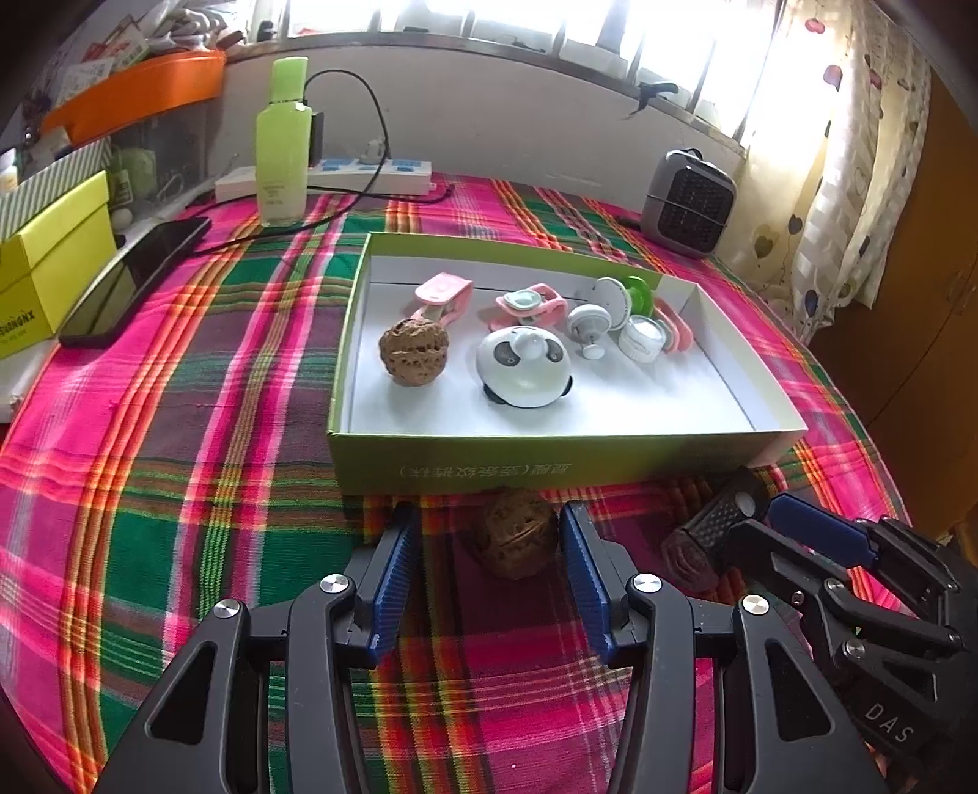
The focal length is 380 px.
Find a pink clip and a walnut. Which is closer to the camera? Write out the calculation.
Pink clip: pixel (446, 296), depth ≈ 17.8 cm
Walnut: pixel (412, 346), depth ≈ 15.0 cm
Depths: 15.0 < 17.8
Closer: walnut
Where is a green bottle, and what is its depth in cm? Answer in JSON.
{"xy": [283, 125], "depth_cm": 19.7}
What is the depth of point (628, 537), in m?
0.140
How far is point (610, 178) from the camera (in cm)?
54.3
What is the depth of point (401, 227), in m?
0.280
